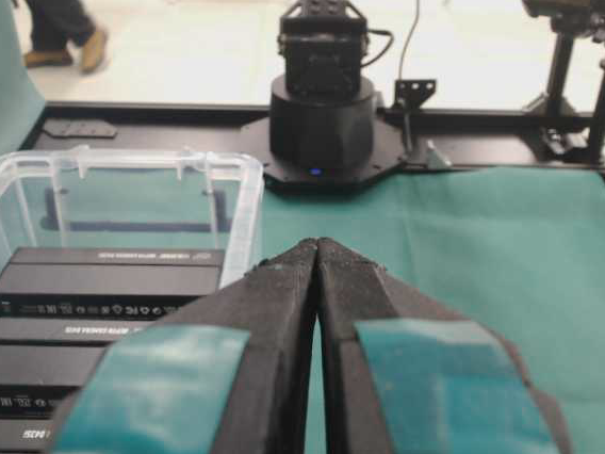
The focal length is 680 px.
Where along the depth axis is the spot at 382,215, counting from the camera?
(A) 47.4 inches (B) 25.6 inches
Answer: B
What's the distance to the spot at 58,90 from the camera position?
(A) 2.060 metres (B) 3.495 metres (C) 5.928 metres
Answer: A
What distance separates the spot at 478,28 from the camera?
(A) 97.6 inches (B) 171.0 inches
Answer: A
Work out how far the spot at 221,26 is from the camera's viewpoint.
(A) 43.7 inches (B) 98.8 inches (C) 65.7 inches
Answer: B
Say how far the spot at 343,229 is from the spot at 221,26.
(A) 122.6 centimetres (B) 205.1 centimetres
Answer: B
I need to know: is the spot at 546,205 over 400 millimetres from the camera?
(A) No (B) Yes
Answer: B
